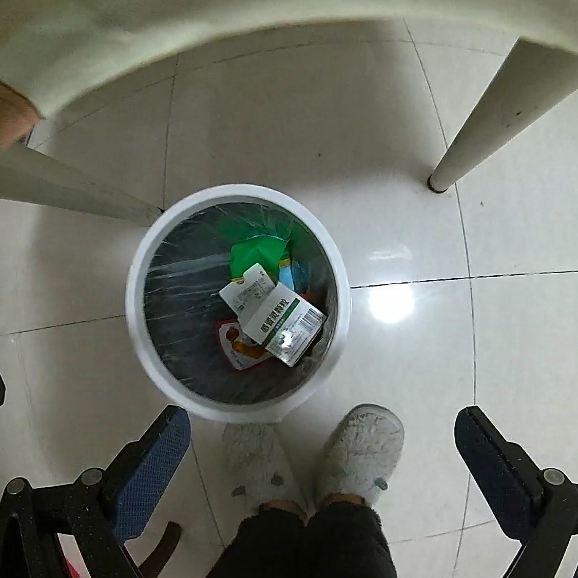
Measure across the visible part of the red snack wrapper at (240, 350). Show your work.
True span: about 7.1 cm
Endpoints: (217, 329), (256, 365)
Span in the image = sqrt((256 - 217)^2 + (365 - 329)^2) = 53 px
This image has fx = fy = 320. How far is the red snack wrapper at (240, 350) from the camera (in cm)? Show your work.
Distance from the camera = focal length * true span / span in the image = 320 * 7.1 / 53 = 42.9 cm
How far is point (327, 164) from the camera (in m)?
0.517
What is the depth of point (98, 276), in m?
0.552
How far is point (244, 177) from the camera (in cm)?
52.5
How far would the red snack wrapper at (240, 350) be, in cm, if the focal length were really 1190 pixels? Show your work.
Distance from the camera = focal length * true span / span in the image = 1190 * 7.1 / 53 = 159.4 cm
